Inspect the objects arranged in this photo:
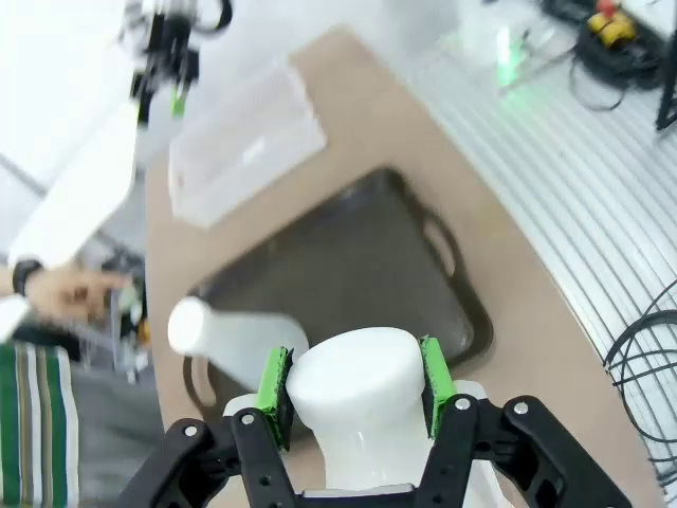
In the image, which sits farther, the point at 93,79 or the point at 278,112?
the point at 93,79

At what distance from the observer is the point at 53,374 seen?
62.8cm

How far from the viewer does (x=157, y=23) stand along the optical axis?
0.454 m

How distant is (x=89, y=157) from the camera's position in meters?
1.197

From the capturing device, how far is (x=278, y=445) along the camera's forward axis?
0.114 metres

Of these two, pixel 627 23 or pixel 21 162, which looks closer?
pixel 627 23

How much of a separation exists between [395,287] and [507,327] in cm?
14.3

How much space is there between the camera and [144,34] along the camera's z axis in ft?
1.515

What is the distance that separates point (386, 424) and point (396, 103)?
1.827ft

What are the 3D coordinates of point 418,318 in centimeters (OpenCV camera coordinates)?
(9.3, 6.8, 43.2)

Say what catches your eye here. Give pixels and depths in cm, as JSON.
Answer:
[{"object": "white cap", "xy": [358, 379], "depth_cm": 12.6}]

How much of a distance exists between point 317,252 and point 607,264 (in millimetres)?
433

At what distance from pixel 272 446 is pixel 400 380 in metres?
0.050

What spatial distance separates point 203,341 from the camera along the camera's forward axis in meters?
0.349

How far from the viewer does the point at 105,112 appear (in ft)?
4.267

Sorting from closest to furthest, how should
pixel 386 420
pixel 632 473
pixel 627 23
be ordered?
1. pixel 386 420
2. pixel 632 473
3. pixel 627 23

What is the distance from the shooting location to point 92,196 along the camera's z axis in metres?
1.019

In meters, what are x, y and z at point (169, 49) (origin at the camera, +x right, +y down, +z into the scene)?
(-0.254, -0.317, 0.480)
